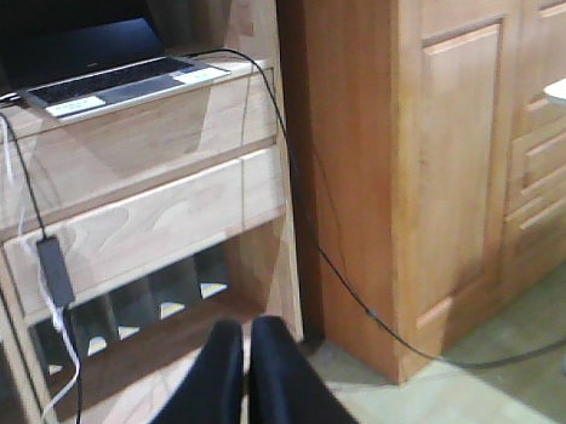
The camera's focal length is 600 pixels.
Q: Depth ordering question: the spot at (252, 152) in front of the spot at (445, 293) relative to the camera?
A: yep
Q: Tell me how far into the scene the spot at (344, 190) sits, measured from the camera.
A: 131.4 cm
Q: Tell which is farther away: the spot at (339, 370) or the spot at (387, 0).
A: the spot at (339, 370)
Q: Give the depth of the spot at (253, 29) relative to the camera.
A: 114.7 cm
